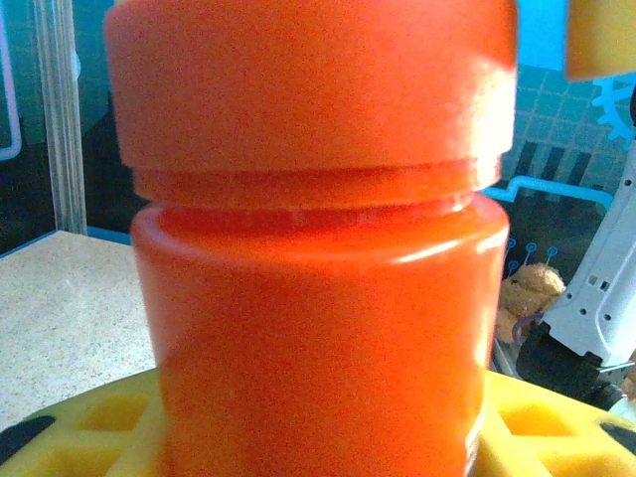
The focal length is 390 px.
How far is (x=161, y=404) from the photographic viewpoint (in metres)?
0.067

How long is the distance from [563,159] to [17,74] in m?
0.862

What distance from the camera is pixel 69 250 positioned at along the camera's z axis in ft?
2.130

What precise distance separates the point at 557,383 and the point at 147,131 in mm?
421

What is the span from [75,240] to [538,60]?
81.2 centimetres

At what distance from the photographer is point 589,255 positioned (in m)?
0.344

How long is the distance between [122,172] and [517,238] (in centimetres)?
71.5

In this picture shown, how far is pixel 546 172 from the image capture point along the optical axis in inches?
24.33

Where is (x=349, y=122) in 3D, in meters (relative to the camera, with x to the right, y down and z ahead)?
(0.003, -0.012, 0.041)

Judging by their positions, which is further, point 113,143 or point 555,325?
point 113,143

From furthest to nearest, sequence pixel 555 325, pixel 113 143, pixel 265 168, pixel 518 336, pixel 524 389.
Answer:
pixel 113 143
pixel 518 336
pixel 555 325
pixel 524 389
pixel 265 168

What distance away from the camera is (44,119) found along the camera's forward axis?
65.3 cm

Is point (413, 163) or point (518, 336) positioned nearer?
point (413, 163)

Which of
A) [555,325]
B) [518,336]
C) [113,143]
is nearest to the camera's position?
[555,325]

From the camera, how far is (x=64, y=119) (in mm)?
662

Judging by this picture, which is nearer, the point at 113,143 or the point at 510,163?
the point at 510,163

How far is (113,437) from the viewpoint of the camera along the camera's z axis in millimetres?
58

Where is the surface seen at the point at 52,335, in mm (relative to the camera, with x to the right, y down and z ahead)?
(-323, 118, 464)

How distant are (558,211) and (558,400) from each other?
26.60 inches

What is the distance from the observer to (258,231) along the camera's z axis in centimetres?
4.6

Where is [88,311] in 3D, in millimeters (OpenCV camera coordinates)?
(-308, 99, 516)

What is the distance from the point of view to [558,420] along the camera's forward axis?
0.064m

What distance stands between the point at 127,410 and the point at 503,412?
67mm
